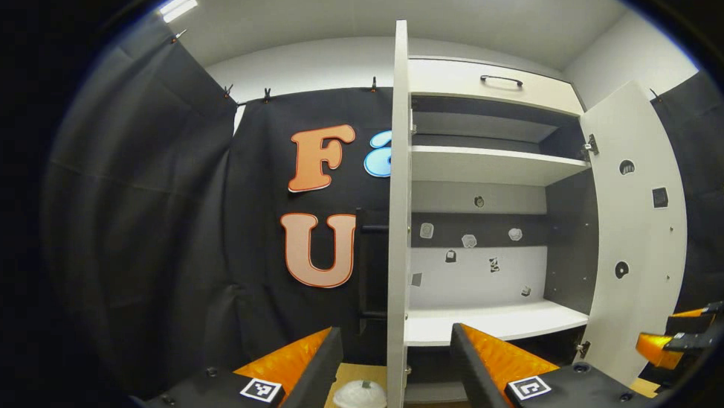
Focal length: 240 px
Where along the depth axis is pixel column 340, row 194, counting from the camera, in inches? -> 39
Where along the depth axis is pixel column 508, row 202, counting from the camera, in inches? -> 24
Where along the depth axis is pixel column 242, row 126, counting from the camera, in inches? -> 46
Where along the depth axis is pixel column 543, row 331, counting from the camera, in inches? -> 13
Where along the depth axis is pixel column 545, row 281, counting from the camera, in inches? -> 22
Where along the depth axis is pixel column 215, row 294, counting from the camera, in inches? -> 34
